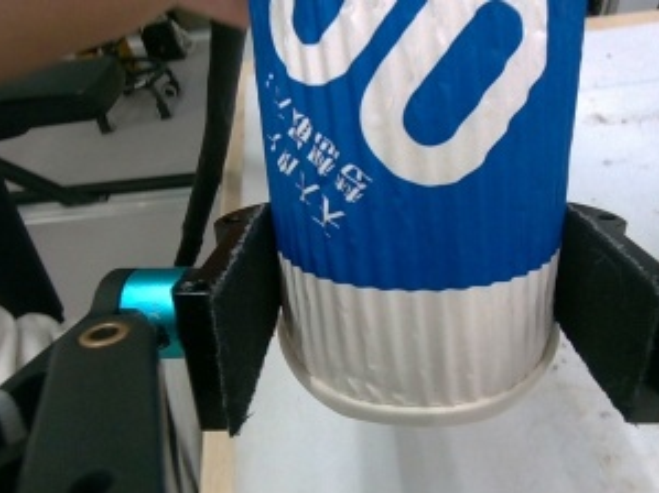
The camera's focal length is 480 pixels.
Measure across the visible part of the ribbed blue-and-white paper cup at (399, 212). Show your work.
Physical span ~ 5.1 cm
Endpoints: (274, 212), (563, 212)
Apparent span = 563 - 274 = 289 px
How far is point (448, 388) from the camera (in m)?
0.085
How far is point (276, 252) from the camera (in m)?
0.100
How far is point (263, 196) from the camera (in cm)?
32.6
